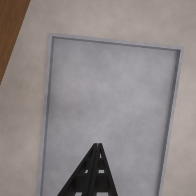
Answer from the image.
the spot at <136, 177> range from camera ... 19.2 cm.
the spot at <181, 27> ↔ the tray at <108, 110> distance ... 16.1 cm.
Euclidean the spot at <97, 8>–the spot at <163, 170> ... 25.6 cm.
the tray at <108, 110> z distance from camera ... 18.8 cm.
the spot at <97, 8> distance from viewpoint ... 18.1 cm.
the spot at <163, 170> distance to camera ... 18.0 cm.
